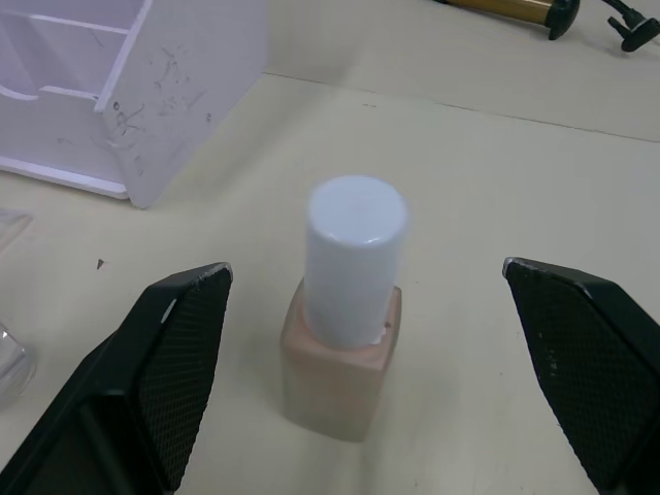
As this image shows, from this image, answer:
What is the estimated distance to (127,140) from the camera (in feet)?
0.672

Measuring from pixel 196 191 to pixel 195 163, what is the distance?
29 mm

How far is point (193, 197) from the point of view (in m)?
0.241

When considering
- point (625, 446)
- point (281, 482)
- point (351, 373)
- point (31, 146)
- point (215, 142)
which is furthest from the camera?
point (215, 142)

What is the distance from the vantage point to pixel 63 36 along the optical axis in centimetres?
23.5

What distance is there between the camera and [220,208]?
236 mm

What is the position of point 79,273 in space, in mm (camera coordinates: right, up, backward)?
(-125, -15, -200)

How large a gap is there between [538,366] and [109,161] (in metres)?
0.224

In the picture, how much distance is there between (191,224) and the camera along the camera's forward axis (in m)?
0.226

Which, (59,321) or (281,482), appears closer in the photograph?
(281,482)

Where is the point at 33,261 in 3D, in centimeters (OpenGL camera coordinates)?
(-15.1, -0.9, -20.4)

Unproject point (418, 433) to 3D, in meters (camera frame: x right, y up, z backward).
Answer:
(0.034, -0.074, -0.156)

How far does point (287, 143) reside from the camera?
0.283 metres

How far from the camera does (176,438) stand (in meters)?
0.069

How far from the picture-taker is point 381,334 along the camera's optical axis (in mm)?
117

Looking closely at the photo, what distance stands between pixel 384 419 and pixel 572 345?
0.330ft

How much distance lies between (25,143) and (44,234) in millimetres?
59

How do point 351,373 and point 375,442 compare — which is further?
point 375,442

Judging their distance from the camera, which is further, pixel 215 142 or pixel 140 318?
pixel 215 142

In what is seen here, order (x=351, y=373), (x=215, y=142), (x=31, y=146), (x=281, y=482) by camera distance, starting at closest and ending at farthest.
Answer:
(x=351, y=373)
(x=281, y=482)
(x=31, y=146)
(x=215, y=142)

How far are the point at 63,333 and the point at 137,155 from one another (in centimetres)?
9.6

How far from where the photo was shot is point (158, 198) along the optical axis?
24.0cm
